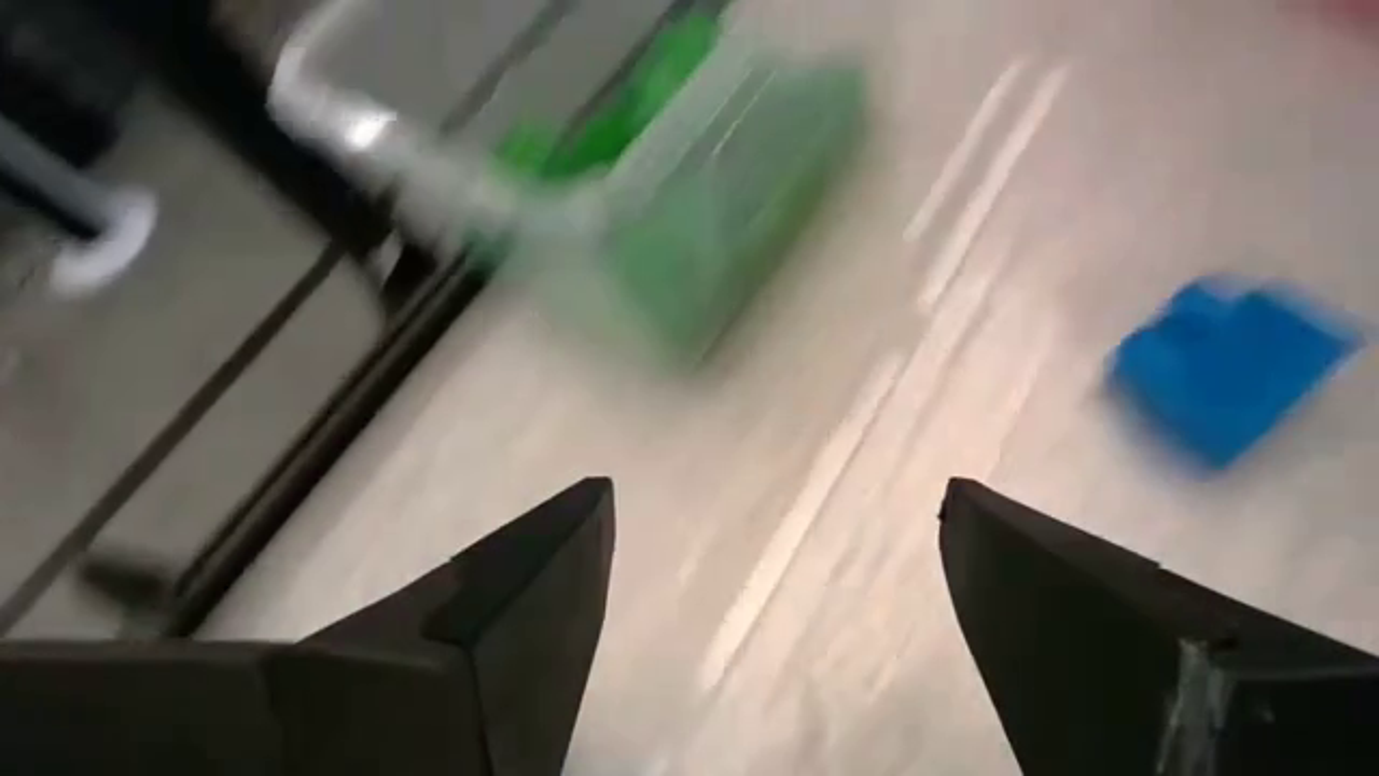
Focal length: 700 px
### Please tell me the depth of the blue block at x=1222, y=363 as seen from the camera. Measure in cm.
Estimated at 26 centimeters.

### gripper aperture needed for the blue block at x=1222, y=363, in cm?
Around 7 centimeters across.

